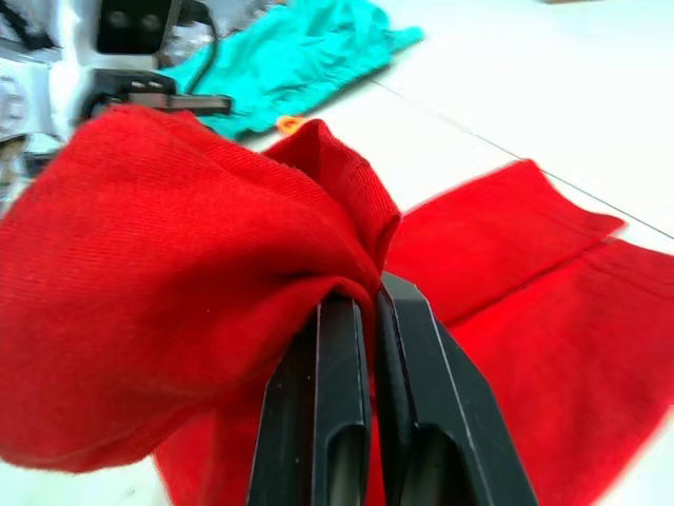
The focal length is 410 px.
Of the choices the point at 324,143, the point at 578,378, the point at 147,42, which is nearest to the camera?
the point at 324,143

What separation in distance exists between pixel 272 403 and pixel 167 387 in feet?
0.059

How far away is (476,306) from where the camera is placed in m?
0.193

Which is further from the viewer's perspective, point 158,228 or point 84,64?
point 84,64

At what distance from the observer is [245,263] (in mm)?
66

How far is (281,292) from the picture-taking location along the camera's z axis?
0.236 feet

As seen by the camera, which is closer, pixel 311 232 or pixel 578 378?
pixel 311 232

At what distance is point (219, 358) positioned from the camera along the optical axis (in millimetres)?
67

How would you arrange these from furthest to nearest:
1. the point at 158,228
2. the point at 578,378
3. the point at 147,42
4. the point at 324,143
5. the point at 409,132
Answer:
the point at 409,132 → the point at 147,42 → the point at 578,378 → the point at 324,143 → the point at 158,228

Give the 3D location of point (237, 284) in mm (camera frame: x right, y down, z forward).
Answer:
(-16, 6, 68)

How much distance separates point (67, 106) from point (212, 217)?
24.4cm

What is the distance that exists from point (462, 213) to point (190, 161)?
0.202 m

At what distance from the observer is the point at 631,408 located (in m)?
0.145

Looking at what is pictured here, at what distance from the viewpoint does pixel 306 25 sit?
1.616ft

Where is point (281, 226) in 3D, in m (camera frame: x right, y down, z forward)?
(-0.009, -0.004, 0.068)

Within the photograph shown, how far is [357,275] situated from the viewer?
3.17 inches

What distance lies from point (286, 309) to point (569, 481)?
13.0 cm

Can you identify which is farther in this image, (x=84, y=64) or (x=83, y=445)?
(x=84, y=64)

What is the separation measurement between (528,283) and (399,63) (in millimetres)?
360

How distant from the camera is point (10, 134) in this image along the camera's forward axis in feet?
0.856

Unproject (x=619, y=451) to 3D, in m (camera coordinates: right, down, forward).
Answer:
(0.099, 0.070, 0.141)

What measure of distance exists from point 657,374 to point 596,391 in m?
0.023

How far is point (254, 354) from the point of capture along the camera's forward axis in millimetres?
69
